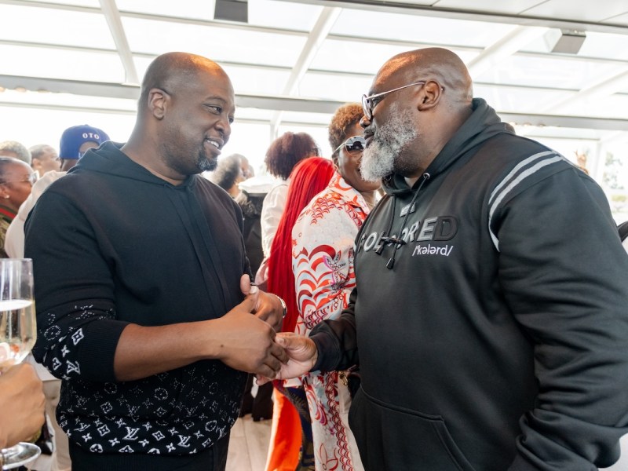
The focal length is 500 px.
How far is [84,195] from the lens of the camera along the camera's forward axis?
1361mm

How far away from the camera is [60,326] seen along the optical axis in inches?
49.3

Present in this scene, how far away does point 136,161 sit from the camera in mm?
1578

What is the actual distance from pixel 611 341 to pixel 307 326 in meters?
1.28

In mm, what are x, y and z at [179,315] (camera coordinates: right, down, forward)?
(-387, 232, 1441)

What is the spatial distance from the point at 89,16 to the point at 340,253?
428cm

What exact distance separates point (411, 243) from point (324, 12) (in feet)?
13.5

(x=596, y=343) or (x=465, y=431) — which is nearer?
(x=596, y=343)

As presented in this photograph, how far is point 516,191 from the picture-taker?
1.13 metres

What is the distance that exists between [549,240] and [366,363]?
0.66 m

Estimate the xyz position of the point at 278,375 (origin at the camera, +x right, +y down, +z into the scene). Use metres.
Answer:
(-0.12, 0.49, 1.75)

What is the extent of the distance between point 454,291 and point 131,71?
568cm

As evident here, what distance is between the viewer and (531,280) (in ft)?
3.54

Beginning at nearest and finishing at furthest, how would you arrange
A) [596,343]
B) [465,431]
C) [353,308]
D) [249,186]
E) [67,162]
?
[596,343] → [465,431] → [353,308] → [67,162] → [249,186]

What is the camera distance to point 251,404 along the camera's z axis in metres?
4.25

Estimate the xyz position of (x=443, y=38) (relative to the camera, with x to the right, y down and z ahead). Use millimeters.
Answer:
(1433, -2177, 5523)

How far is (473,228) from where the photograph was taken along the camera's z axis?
3.97ft

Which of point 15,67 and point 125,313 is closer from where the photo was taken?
point 125,313

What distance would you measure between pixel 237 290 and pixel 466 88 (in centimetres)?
97

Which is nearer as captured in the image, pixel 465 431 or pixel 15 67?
pixel 465 431

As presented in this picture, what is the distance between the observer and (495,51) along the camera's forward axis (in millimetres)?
5656

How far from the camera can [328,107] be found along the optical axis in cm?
605

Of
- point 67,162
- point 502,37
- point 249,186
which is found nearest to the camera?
point 67,162
